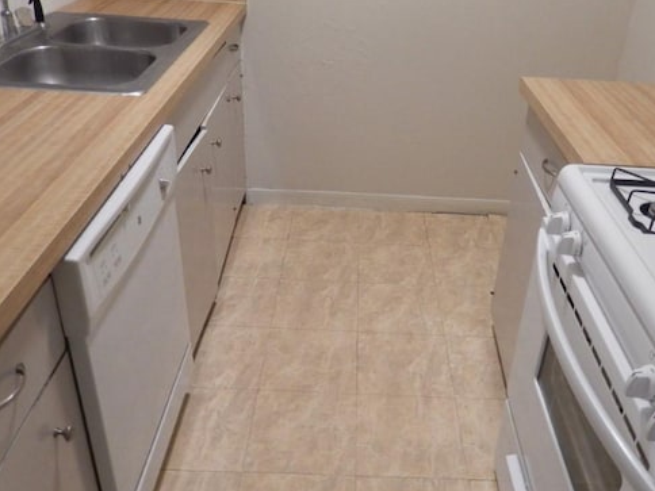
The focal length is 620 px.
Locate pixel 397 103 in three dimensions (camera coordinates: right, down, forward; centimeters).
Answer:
(32, -65, 281)

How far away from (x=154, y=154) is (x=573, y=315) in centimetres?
94

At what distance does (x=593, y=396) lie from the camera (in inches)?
35.9

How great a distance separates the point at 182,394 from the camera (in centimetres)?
180

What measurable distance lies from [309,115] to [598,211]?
6.41 feet

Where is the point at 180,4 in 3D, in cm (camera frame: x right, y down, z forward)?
(-58, -96, 250)

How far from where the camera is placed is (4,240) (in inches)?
38.5

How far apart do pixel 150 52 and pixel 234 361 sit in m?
1.03

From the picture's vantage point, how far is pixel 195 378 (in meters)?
2.07

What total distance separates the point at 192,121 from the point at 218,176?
1.39 feet

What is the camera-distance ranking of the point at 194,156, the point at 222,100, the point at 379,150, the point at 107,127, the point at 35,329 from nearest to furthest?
the point at 35,329, the point at 107,127, the point at 194,156, the point at 222,100, the point at 379,150

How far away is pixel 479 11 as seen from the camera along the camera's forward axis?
2581 millimetres

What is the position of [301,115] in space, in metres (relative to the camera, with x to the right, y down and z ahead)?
(-0.12, -0.60, 2.86)

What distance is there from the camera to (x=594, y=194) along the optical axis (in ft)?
3.72

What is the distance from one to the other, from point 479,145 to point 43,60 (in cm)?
183

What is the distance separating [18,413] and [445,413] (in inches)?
52.0

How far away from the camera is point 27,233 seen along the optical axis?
995mm

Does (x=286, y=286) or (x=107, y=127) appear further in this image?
(x=286, y=286)

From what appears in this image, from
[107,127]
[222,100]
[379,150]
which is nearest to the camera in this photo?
[107,127]

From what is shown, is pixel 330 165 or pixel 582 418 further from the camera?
pixel 330 165

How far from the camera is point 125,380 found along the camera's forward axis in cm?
132

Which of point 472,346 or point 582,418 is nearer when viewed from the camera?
point 582,418

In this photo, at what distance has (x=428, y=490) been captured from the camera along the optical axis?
5.60 feet
